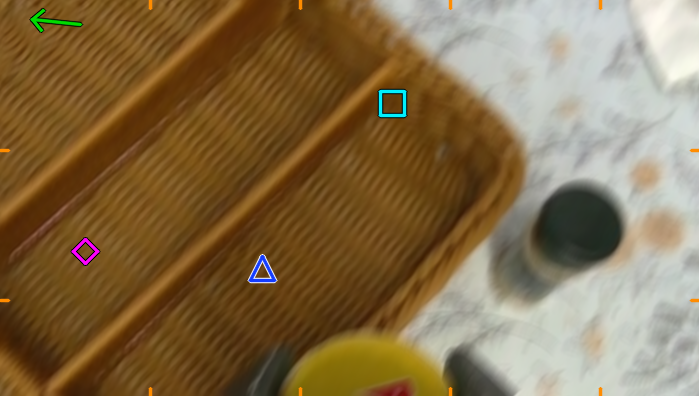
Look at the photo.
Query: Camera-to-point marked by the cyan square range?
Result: 433 mm
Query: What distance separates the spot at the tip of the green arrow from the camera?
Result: 419 mm
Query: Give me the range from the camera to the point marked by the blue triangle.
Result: 403 mm
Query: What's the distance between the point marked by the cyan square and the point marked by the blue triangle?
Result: 130 mm
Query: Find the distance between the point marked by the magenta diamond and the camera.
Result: 402 mm
